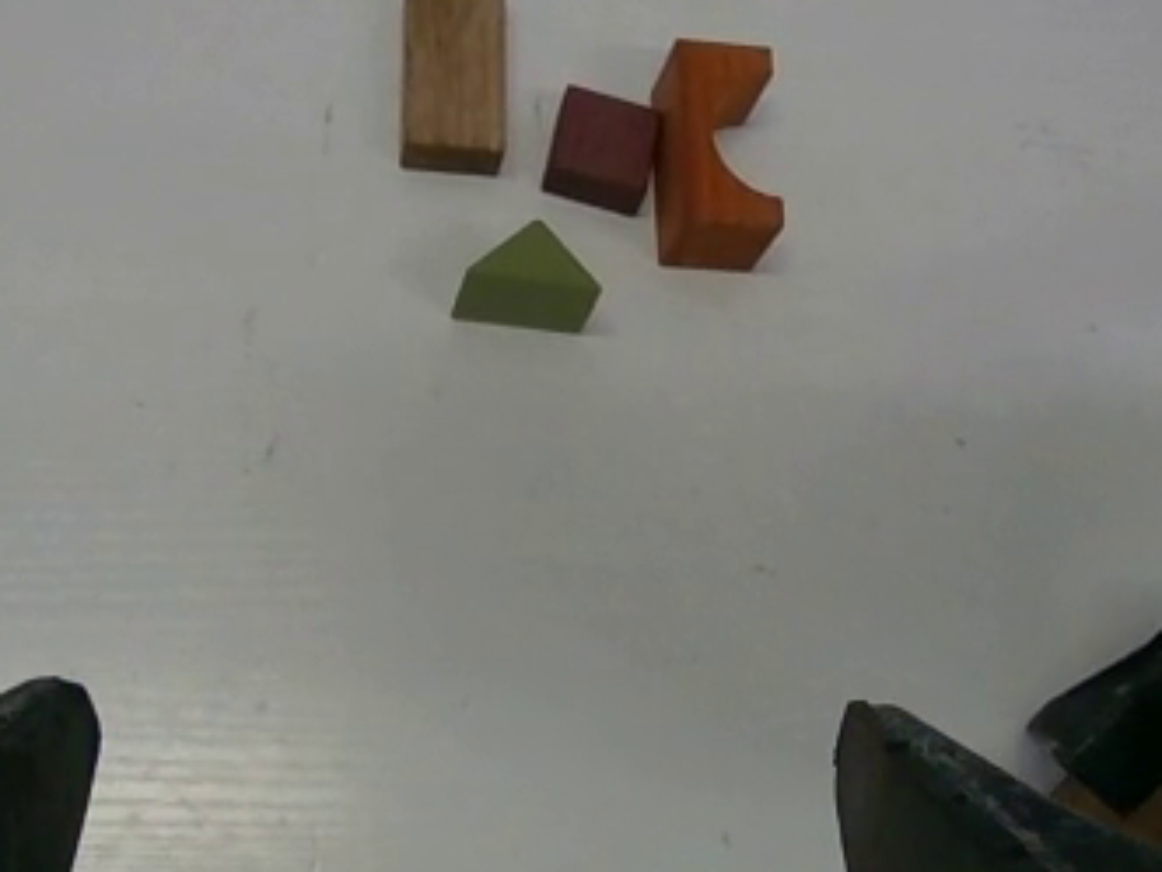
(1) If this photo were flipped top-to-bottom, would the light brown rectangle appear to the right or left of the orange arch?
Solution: Left
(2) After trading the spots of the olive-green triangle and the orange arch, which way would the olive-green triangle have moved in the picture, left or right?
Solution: Right
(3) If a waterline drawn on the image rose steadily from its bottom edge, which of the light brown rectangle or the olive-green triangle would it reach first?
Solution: The olive-green triangle
